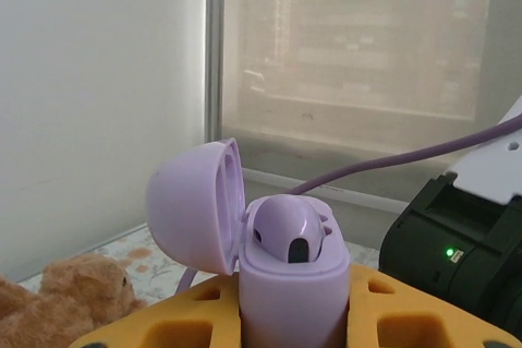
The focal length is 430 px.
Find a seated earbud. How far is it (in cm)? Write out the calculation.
Pixel: (287, 229)
Endpoints: (253, 229), (323, 229)
Apparent size = 323 - 253 = 70 px
Physical size ~ 1.3 cm
Distance = focal length * physical size / apparent size = 430 * 1.3 / 70 = 8.0 cm
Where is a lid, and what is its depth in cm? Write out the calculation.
Pixel: (195, 193)
Endpoints: (195, 147), (195, 268)
Apparent size = 268 - 147 = 121 px
Physical size ~ 2.2 cm
Distance = focal length * physical size / apparent size = 430 * 2.2 / 121 = 7.8 cm
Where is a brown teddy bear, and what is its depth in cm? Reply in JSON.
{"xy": [86, 292], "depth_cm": 49.9}
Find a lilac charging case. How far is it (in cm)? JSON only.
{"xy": [294, 303], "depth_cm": 6.9}
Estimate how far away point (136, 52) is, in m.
0.85
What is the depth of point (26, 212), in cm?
70.9
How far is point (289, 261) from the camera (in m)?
0.07
